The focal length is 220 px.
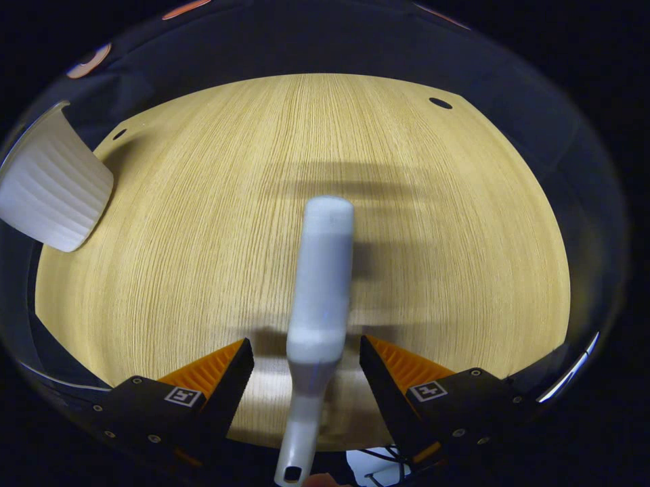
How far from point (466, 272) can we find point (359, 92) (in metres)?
0.362

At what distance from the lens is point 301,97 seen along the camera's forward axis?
0.929 ft

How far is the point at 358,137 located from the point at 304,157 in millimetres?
80

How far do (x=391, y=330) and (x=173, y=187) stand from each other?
28.9 centimetres

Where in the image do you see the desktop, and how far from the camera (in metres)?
(202, 270), 0.170 metres

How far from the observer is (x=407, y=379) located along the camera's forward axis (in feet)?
0.280

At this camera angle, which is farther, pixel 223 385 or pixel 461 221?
pixel 461 221

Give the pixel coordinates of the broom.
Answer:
(319, 285)

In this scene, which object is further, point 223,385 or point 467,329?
point 467,329

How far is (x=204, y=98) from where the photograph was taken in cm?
31.1

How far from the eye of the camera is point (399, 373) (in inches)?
3.63

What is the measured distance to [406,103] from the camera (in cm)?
28.6

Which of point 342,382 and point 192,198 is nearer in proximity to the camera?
point 342,382

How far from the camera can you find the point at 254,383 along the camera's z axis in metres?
0.133

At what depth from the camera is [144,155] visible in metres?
0.241

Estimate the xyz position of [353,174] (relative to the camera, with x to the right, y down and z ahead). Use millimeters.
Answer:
(31, -81, 214)

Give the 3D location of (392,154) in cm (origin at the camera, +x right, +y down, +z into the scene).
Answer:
(8.3, -11.9, 22.9)

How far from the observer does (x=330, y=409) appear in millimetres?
127

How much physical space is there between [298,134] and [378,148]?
0.102 m
